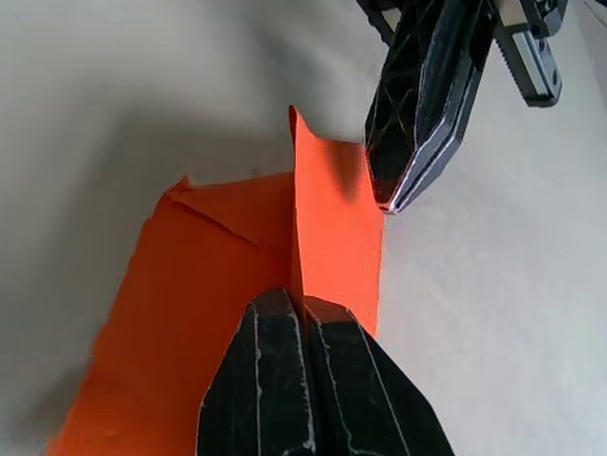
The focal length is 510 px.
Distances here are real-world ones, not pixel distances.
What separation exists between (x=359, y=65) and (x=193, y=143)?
10.8 cm

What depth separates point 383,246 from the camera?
0.578 ft

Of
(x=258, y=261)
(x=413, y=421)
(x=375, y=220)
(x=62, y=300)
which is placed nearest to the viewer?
(x=413, y=421)

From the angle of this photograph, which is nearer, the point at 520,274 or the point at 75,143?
the point at 75,143

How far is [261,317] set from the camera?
8.2 centimetres

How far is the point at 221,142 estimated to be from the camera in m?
0.153

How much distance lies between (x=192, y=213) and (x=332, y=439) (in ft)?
0.269

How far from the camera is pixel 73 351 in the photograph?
0.100m

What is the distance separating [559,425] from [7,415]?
196 millimetres

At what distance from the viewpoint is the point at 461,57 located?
0.525ft

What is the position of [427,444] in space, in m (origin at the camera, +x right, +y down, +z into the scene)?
(0.015, 0.026, 0.061)

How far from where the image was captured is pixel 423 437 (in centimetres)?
6.2

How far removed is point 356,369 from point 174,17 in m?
0.137

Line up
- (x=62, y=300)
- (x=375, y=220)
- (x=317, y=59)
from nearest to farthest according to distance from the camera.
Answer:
(x=62, y=300)
(x=375, y=220)
(x=317, y=59)

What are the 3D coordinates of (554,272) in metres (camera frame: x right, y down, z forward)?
(0.124, 0.022, 0.260)

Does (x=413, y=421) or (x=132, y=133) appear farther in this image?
(x=132, y=133)

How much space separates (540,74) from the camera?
195 mm

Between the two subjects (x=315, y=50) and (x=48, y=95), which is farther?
(x=315, y=50)

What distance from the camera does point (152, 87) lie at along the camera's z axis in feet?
0.474

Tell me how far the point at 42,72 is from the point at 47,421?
0.084m

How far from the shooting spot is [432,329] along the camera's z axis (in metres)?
0.176

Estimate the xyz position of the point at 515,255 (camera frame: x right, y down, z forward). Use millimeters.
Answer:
(97, 13, 240)

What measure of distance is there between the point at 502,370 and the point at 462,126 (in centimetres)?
9.3
